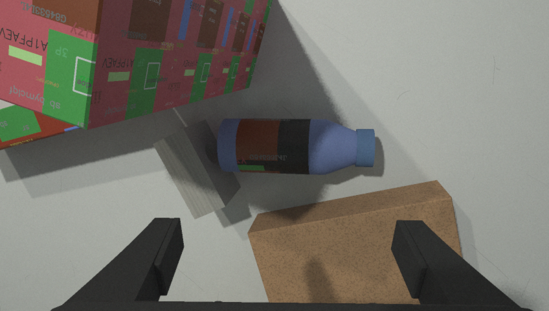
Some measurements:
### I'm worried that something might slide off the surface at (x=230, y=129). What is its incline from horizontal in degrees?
~48°

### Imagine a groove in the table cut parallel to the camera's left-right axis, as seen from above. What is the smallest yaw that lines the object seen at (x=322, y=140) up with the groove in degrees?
~1°

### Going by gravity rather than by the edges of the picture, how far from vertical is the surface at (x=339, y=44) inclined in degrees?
~90°

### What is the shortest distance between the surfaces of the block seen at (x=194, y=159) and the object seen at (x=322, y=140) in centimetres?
~0.6 cm

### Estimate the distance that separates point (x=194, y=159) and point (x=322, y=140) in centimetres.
~10.2 cm

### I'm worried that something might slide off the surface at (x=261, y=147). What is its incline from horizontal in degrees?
~10°

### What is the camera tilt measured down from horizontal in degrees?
~72°

